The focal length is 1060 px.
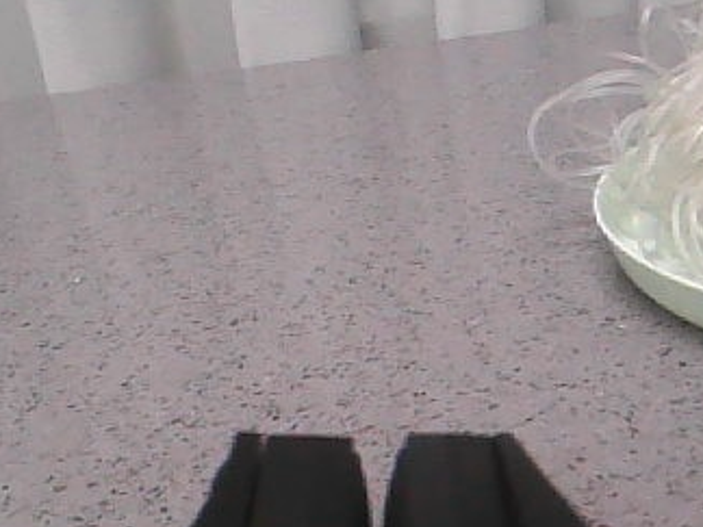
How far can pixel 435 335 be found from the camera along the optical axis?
1.070 feet

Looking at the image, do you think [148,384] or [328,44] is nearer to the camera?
[148,384]

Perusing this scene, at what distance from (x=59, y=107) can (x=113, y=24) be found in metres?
0.07

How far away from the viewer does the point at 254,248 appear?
412 mm

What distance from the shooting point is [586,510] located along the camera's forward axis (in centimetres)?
24.0

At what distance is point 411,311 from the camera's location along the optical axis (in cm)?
34.3

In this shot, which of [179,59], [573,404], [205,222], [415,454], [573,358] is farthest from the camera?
[179,59]

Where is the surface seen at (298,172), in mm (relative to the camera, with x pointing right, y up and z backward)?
(-24, 42, -487)

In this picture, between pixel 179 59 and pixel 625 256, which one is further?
pixel 179 59

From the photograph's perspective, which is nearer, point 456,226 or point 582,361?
point 582,361

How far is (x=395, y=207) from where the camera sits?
0.43 metres

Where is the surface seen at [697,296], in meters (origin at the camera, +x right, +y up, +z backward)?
(0.094, -0.009, -0.287)

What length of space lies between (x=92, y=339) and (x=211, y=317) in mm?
40

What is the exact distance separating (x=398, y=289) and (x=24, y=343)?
128mm

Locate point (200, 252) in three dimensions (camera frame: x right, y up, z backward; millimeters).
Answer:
(-59, 4, -416)

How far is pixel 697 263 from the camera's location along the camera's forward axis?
30.9cm

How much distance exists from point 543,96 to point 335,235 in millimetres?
179

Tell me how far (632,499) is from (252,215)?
241mm

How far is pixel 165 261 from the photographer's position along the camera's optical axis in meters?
0.41

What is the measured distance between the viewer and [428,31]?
2.402ft

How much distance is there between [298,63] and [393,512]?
59.9 centimetres

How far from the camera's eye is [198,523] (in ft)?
0.31

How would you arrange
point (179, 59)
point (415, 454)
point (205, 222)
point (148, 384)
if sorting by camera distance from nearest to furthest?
1. point (415, 454)
2. point (148, 384)
3. point (205, 222)
4. point (179, 59)
